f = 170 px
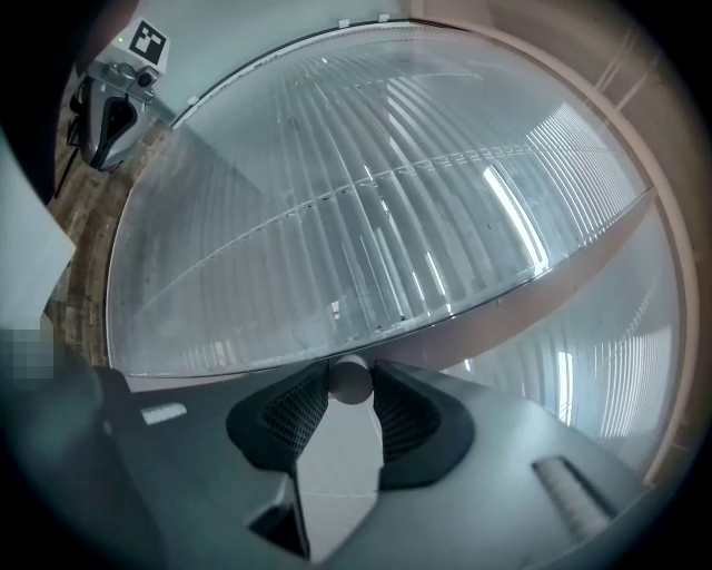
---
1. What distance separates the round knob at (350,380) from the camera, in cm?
9.7 centimetres
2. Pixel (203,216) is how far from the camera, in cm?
19.8 centimetres
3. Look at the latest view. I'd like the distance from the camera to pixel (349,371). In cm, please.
9.7 centimetres
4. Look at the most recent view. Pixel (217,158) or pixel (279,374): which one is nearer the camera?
pixel (279,374)
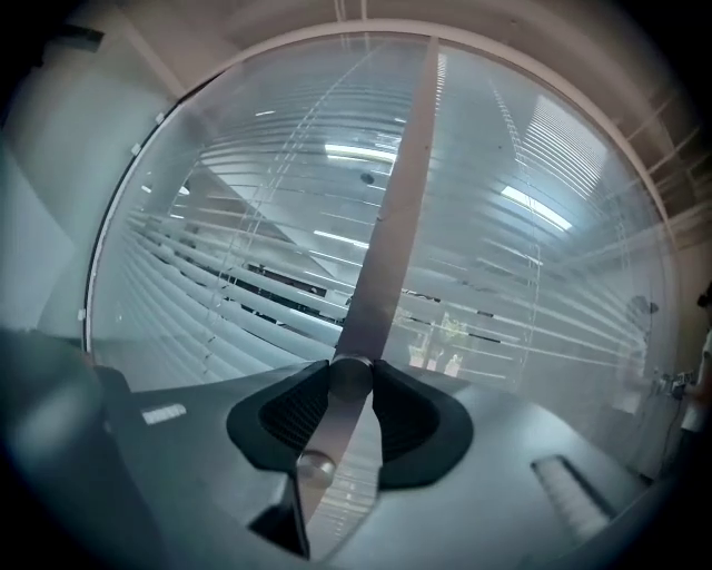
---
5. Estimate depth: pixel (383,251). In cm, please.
11.0 centimetres
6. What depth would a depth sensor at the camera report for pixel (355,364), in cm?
9.9 centimetres
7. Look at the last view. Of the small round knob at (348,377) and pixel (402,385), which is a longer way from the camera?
the small round knob at (348,377)
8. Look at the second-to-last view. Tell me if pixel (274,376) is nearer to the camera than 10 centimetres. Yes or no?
yes
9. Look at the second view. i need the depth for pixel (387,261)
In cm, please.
11.0 centimetres
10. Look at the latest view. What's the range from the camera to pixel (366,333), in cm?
11.3 centimetres
